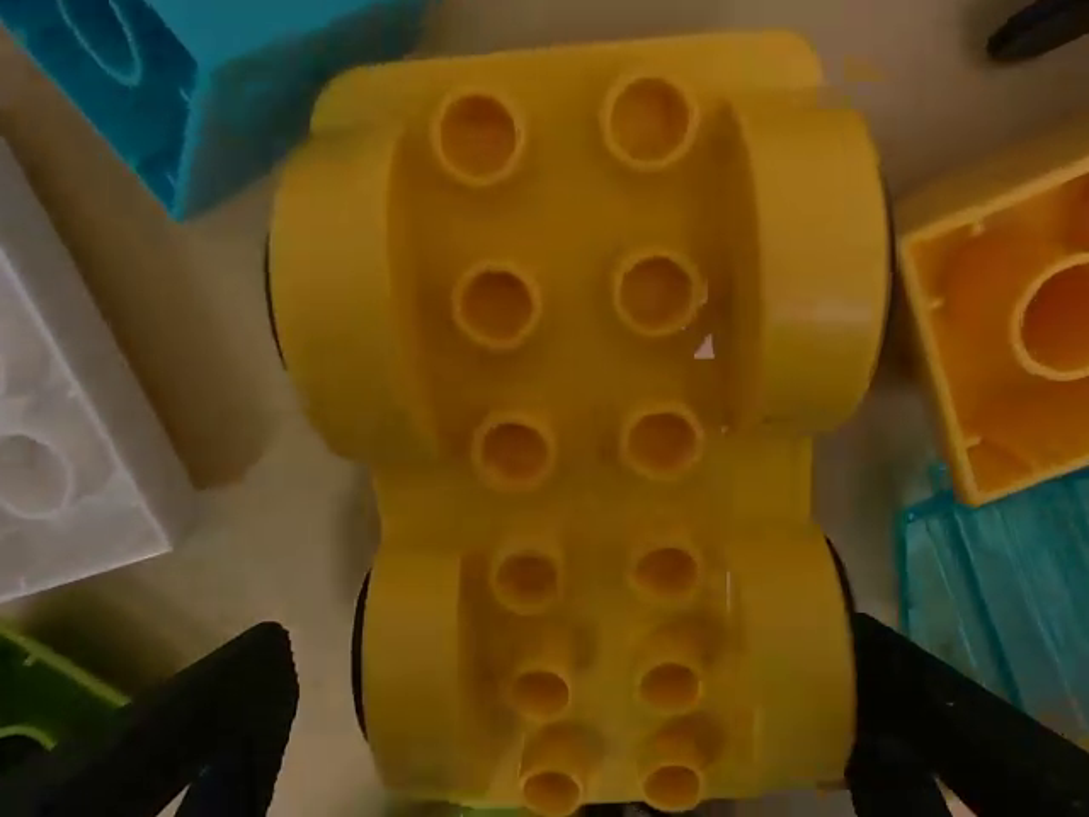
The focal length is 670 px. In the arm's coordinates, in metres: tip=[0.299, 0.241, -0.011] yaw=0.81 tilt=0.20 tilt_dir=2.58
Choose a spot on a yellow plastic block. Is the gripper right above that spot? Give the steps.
Yellow plastic block: at (516, 237)
Going straight down, the gripper lands at: (562, 656)
Offset right in the image: about -0.004 m
Offset up in the image: about 0.057 m
Image right, in the arm's axes = (cos(yaw), sin(yaw)) = (cos(0.81), sin(0.81)) = (0.689, 0.724)
Image up, in the arm's axes = (-sin(yaw), cos(yaw)) = (-0.724, 0.689)
Move = offset right * image right + offset up * image up = -0.004 * (0.689, 0.724) + 0.057 * (-0.724, 0.689) = (-0.044, 0.036) m
Goal = tip + move = (0.299, 0.241) + (-0.044, 0.036) = (0.255, 0.277) m
Length of the move = sqrt((-0.044)^2 + 0.036^2) = 0.057 m
Lined up (within 0.02 m)? 0.057 >= 0.02, so no
